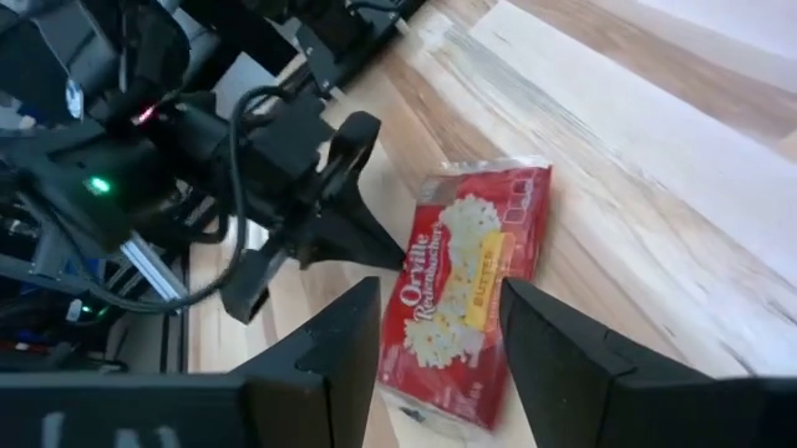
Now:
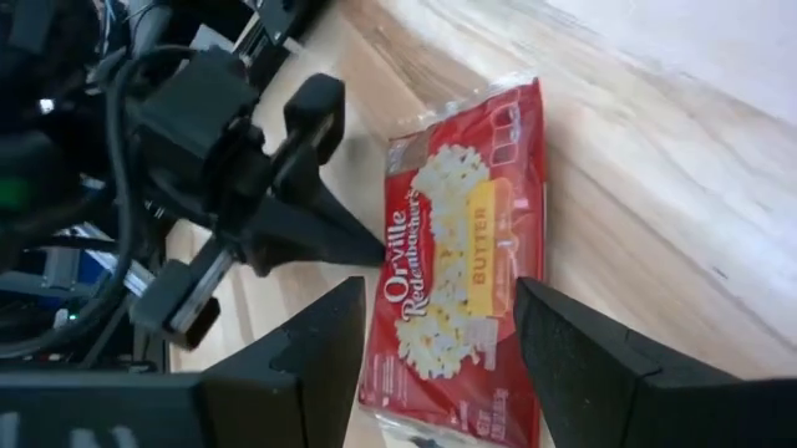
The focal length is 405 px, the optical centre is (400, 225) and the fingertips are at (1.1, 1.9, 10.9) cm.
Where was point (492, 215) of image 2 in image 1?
[497, 259]
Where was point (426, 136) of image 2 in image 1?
[457, 181]
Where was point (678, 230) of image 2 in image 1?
[643, 297]
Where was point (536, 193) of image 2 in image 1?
[533, 248]
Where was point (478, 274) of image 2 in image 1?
[478, 298]
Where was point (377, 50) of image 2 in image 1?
[416, 113]
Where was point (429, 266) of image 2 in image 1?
[441, 284]
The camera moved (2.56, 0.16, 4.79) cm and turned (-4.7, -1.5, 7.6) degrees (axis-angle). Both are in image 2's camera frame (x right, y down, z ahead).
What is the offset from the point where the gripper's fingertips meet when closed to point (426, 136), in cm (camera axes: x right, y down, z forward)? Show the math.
Match in image 1: (457, 181)
Lens distortion: small
Without the rotation = (457, 181) rotated by (4.7, 1.5, -7.6) degrees = (460, 139)
Shift in x = 460 − 426 = 34 px
Pixels from centre = 460 − 400 = 60 px
Depth = (focal length × move right − pixels from centre × move ahead) / shift = (405 × 2.56 − 60 × 4.79) / 34 = (1036.8 − 287.4) / 34 = 749.4 / 34 = 22.0 cm
Right of the camera = (x − centre x) × depth / focal length = (426 − 400) × 22.0 / 405 = 1.4 cm
Down from the camera = (y − centre y) × depth / focal length = (136 − 225) × 22.0 / 405 = -4.8 cm
From the fingertips = (right, down, depth) − fingertips = (1.4, -4.8, 22.0) − (1.1, 1.9, 10.9) = (0.3, -6.7, 11.1) cm
Would closing now pinch that exact spot? no
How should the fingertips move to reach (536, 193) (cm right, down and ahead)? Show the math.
Match in image 1: (533, 248)
Lens distortion: small, but the shift is too small to rely on once the turn is undone
Estimated depth ≈ 17.2 cm
Right of the camera = (x − centre x) × depth / focal length = (536 − 400) × 17.2 / 405 = 5.8 cm
Down from the camera = (y − centre y) × depth / focal length = (193 − 225) × 17.2 / 405 = -1.4 cm
From the fingertips = (right, down, depth) − fingertips = (5.8, -1.4, 17.2) − (1.1, 1.9, 10.9) = (4.7, -3.3, 6.3) cm
Would closing now pinch that exact spot? no
